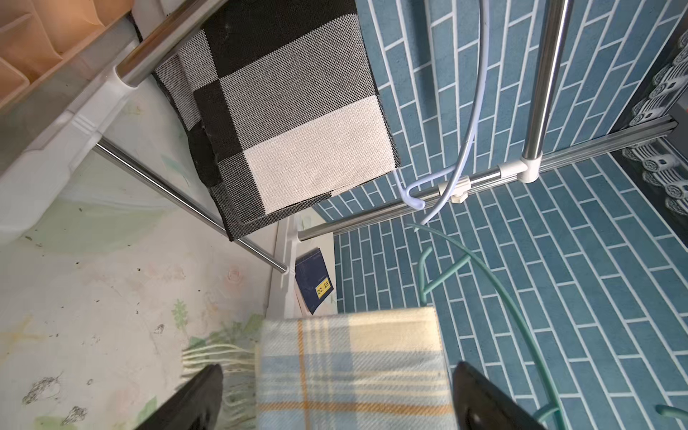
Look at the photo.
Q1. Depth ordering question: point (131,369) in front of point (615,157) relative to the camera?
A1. Yes.

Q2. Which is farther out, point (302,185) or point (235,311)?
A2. Point (235,311).

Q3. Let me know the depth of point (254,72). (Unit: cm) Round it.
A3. 26 cm.

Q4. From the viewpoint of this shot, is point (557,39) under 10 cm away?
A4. No.

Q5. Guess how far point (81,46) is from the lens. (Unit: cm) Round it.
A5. 26 cm.

